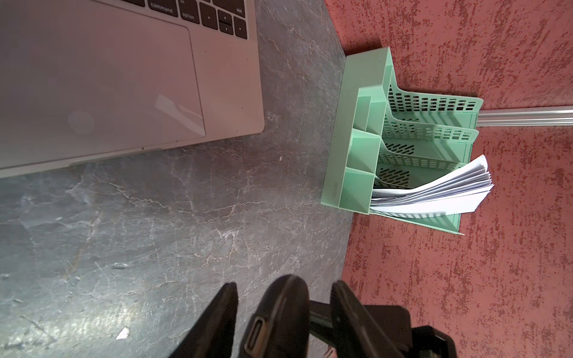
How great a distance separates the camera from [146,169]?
0.162 metres

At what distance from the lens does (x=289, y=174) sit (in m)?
0.331

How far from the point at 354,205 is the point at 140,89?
1.360 ft

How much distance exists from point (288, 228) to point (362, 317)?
0.916 ft

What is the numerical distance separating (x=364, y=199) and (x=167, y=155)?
15.42 inches

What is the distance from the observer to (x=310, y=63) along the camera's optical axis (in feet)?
1.133

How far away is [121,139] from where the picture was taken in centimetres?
14.2

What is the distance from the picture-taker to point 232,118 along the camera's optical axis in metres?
0.214

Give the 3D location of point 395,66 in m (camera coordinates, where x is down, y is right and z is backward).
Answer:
(-0.257, 0.274, -0.497)

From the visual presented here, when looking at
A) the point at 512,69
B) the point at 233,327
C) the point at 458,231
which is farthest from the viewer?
the point at 458,231

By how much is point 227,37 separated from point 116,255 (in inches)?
8.08

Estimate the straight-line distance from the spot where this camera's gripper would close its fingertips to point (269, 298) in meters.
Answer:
0.015

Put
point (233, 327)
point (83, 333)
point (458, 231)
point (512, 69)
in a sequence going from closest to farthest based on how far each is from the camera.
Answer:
point (233, 327) < point (83, 333) < point (512, 69) < point (458, 231)

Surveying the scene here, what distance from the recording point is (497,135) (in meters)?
0.556

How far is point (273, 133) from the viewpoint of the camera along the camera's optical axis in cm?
28.5

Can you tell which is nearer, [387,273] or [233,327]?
[233,327]

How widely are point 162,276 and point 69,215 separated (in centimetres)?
8.6

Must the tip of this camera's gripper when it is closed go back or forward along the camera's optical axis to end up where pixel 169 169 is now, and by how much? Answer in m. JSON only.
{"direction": "forward", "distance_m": 0.082}

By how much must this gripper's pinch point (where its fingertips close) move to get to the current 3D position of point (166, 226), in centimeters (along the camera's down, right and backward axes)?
(-0.9, -10.6, -8.4)

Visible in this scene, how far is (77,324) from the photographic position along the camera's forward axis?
13.9cm

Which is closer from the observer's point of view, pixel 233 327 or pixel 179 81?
pixel 233 327

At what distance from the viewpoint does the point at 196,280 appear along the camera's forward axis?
211 mm

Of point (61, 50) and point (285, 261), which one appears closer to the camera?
point (61, 50)

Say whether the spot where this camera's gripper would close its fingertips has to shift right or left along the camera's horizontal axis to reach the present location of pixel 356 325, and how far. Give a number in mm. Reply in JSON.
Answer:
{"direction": "right", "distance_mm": 24}

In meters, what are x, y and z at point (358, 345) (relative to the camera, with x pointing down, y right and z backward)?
(0.050, 0.023, -0.063)

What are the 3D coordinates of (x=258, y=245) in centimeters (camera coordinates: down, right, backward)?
(9.1, -3.7, -28.7)

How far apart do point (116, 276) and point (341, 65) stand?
49.5 cm
